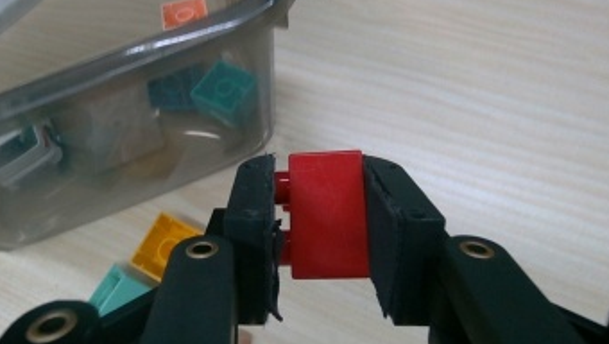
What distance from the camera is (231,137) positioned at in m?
0.210

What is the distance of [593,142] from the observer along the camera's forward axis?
0.244 m

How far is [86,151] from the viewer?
0.161 m

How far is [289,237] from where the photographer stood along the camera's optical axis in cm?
10.2

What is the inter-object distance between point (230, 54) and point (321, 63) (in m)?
0.137

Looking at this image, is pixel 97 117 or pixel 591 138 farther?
pixel 591 138

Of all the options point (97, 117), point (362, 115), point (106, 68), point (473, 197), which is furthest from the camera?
point (362, 115)

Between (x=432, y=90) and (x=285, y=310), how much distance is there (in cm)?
16.8

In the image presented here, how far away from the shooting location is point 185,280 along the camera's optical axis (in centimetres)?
6.4

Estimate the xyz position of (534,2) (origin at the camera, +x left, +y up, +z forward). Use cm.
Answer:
(-16.8, 12.4, 29.0)

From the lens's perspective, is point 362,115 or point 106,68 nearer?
point 106,68

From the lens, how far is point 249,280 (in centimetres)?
7.9

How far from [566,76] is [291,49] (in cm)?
18.6

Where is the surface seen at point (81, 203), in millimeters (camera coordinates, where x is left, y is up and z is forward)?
(123, -17, 207)

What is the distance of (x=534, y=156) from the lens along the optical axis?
241 mm

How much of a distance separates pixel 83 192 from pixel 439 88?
22.6 centimetres

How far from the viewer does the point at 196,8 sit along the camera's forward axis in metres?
0.268

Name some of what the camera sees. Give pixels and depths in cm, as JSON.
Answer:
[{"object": "bin", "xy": [128, 58], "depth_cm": 11.9}, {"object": "red brick", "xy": [326, 210], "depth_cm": 10.1}]
